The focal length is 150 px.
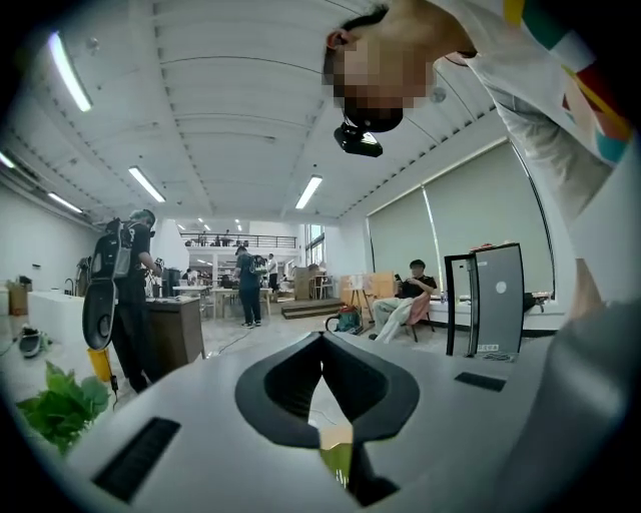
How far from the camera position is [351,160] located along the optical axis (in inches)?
90.60

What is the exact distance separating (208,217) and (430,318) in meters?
5.313

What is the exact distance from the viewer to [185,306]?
0.994 metres

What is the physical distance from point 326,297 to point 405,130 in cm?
466.5

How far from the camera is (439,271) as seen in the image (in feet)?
7.761

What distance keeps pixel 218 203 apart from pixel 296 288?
333.4 centimetres

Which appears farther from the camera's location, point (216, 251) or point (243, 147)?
point (216, 251)

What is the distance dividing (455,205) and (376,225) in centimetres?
188.2

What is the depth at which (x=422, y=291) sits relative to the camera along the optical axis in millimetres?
2018

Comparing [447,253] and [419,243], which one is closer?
[447,253]

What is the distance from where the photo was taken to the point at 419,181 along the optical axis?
2.278 meters

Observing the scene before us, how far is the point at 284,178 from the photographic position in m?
2.730

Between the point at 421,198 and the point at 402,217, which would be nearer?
the point at 421,198

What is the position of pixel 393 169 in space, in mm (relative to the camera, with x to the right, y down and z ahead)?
(1429, -1724, 2504)

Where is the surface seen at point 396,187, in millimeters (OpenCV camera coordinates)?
(1583, -1464, 2747)

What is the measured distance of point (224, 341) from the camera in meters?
1.923

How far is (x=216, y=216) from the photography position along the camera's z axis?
136.24 inches
